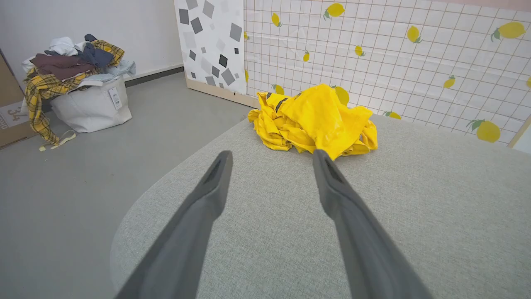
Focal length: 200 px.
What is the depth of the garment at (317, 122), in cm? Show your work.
True size ≈ 18.4 cm
Edges: (257, 131), (369, 116)
Apparent size = sqrt((369 - 257)^2 + (131 - 116)^2) = 113 px
Distance from the camera = focal length * true size / apparent size = 200 * 18.4 / 113 = 32.6 cm
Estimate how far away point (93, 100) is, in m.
1.000
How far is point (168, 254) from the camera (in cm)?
5.7
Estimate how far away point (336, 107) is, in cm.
30.3
